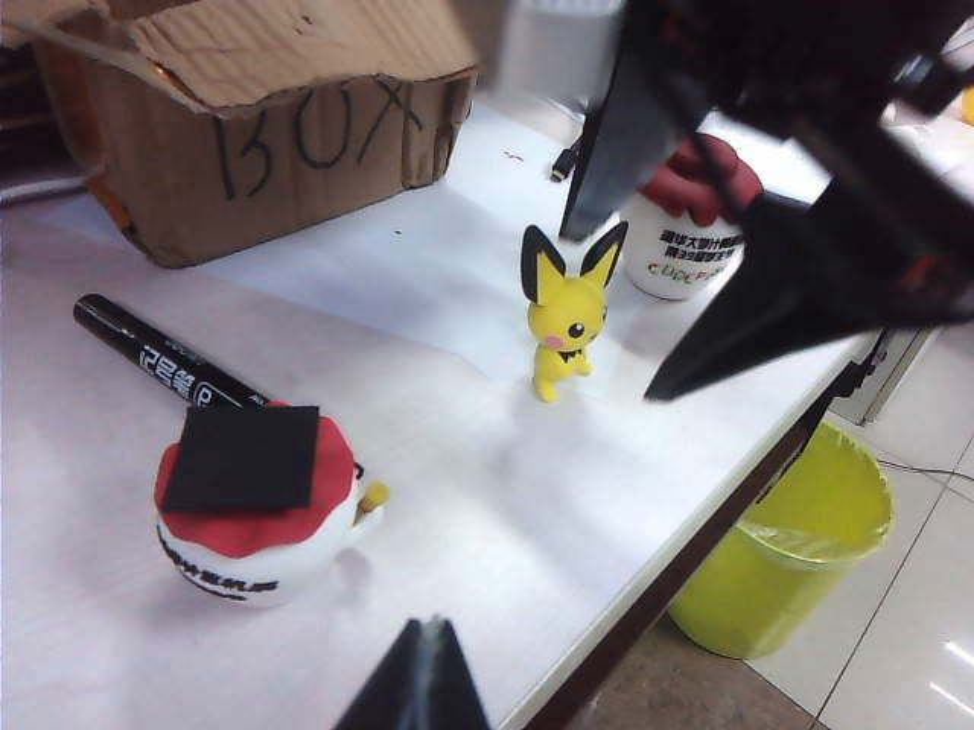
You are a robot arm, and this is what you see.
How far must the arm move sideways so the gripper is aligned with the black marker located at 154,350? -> The off-center distance of the black marker located at 154,350 from the gripper centerline is 12.4 centimeters left.
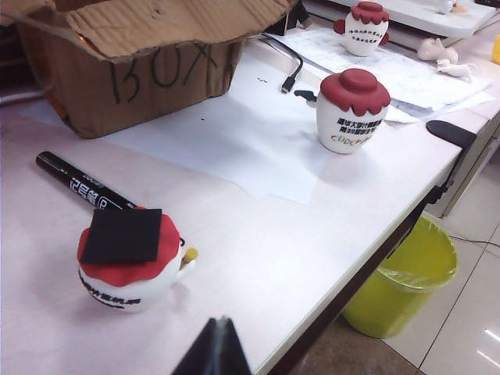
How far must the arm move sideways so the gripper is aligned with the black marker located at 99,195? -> The off-center distance of the black marker located at 99,195 from the gripper centerline is 10.5 centimeters left.
